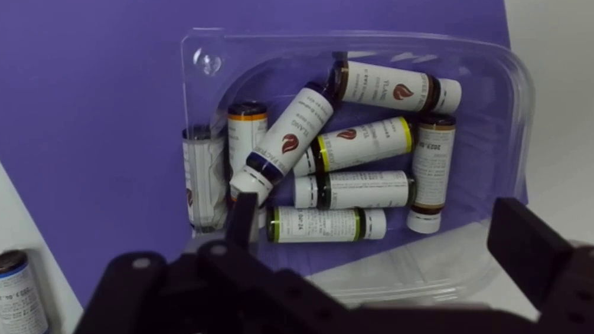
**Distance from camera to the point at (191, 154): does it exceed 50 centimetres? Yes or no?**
No

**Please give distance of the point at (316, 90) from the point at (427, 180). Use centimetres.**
Approx. 9.3 centimetres

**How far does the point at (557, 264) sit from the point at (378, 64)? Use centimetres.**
Approx. 16.6 centimetres

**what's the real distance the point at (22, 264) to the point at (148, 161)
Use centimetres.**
Approx. 10.1 centimetres

